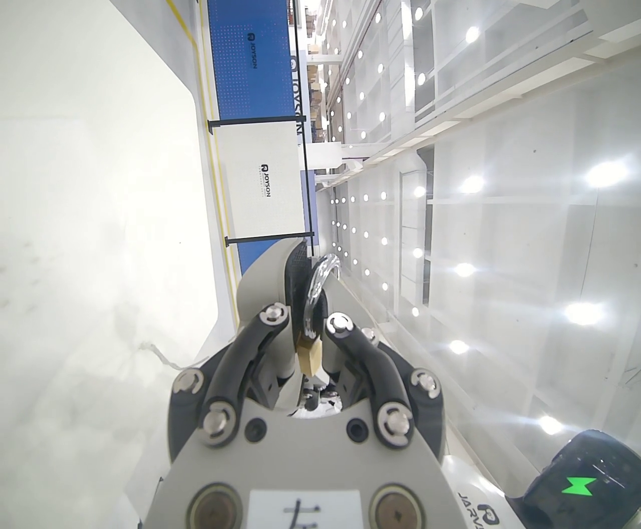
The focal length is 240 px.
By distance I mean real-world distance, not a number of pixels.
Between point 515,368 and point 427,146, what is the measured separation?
14.459 feet

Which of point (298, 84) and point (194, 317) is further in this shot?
point (298, 84)

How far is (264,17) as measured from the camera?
2.301 m

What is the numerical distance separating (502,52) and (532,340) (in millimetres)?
4185

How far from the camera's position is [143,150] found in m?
0.351

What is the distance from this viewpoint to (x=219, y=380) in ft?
0.229

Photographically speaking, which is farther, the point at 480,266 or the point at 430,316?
the point at 430,316

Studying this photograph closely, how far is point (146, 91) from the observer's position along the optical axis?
0.361 meters

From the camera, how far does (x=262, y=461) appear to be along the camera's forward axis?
0.055 m

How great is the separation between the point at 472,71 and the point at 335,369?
5.196 m

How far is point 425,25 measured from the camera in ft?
13.625

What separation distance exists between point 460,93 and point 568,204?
238.7 cm

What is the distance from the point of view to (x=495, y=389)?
4042 millimetres

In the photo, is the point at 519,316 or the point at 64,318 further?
the point at 519,316

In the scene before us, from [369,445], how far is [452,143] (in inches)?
216.47

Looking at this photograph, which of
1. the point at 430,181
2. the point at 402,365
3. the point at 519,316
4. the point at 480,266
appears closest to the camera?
the point at 402,365

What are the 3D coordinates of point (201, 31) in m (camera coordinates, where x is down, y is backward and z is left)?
(-2.394, -2.299, 1.140)

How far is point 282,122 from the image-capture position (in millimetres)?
2582

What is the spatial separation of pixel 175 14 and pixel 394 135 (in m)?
4.569

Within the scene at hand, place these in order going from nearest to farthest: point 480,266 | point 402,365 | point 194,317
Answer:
point 402,365
point 194,317
point 480,266

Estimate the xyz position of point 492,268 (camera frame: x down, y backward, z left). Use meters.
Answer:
(0.067, -3.916, -3.021)

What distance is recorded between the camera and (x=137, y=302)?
32.6 cm

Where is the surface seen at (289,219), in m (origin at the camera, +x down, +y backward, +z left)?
(-0.531, -2.858, 0.264)
